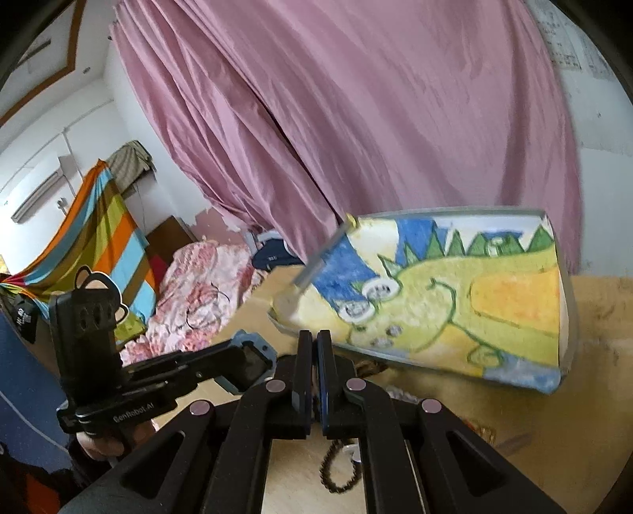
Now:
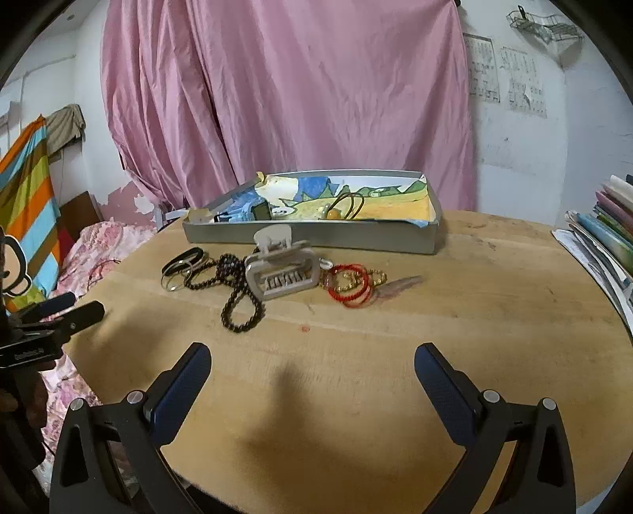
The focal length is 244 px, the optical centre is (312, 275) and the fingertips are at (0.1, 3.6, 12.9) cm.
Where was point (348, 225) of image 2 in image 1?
[463, 376]
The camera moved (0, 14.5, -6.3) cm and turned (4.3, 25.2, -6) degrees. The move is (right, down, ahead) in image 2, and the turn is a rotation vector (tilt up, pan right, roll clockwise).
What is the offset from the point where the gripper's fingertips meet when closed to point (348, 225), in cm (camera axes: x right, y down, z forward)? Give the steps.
In image 1: (463, 376)
Lens distortion: too large to triangulate
Depth by eye ≈ 23.8 cm
Right of the camera ≈ 3.5 cm
Down from the camera ≈ -5.1 cm
Offset = (right, down, depth) - fingertips = (3.5, -5.1, 23.8) - (0.1, 3.6, 12.9) = (3.4, -8.7, 10.9) cm
Between the fingers? no
